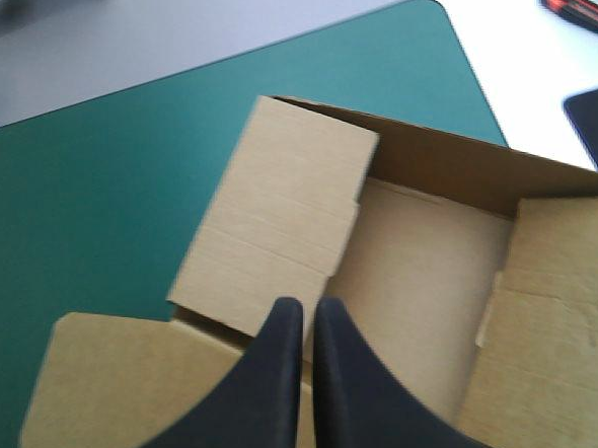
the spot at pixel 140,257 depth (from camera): 0.495 m.
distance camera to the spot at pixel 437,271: 0.426 m.
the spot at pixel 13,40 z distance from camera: 0.647 m.
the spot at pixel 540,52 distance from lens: 0.483 m.
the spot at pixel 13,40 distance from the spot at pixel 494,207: 0.621 m.
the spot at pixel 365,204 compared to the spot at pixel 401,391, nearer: The spot at pixel 401,391.
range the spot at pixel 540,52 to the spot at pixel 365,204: 0.230 m.
